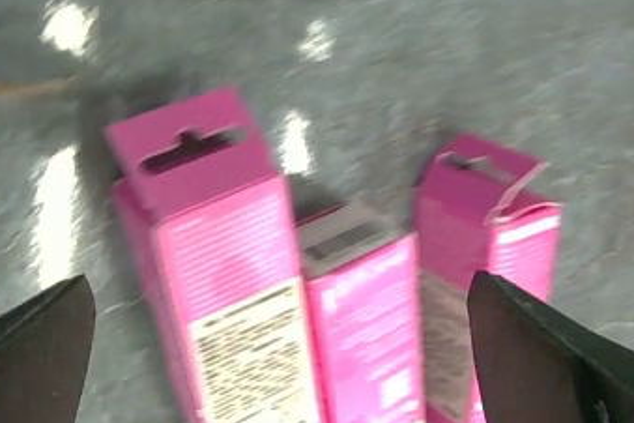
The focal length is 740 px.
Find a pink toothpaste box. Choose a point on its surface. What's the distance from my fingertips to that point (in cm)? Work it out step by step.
Where the fingertips would meet: pixel (279, 295), depth ~ 14.9 cm
Pink toothpaste box: pixel (199, 191), depth ~ 17.9 cm
Forward = object depth - fingertip depth = 17.9 - 14.9 = 3.0 cm
Right of the fingertips ~ -2.0 cm
Down from the fingertips ~ -2.1 cm
Distance = sqrt(forward**2 + right**2 + down**2) = sqrt(3.0**2 + (-2.0)**2 + (-2.1)**2) = 4.2 cm
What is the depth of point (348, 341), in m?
0.22
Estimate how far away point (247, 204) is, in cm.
18.4
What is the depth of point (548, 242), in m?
0.25
